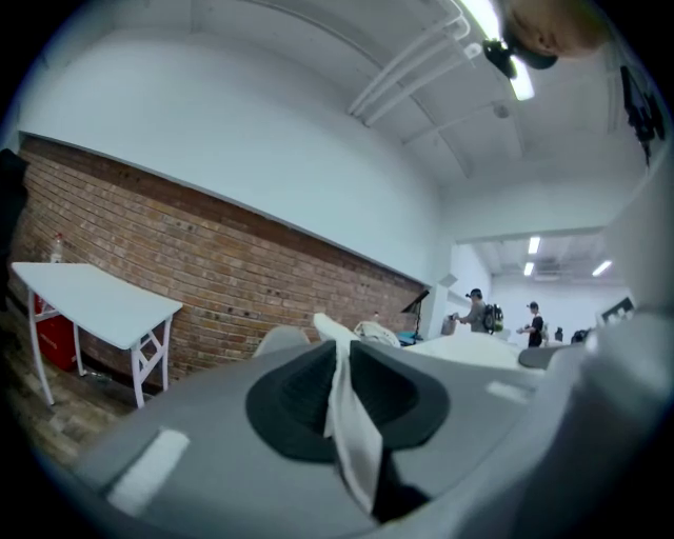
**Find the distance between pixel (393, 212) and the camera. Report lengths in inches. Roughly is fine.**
Roughly 60 in.

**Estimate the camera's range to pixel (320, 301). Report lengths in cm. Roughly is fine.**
Roughly 123 cm.

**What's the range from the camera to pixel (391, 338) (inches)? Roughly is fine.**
Roughly 40 in.

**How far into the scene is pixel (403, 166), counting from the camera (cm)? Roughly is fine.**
Roughly 167 cm.

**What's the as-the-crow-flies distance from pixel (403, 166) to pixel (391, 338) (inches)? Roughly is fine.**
Roughly 74 in.

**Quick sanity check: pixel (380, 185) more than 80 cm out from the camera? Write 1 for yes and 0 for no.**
1

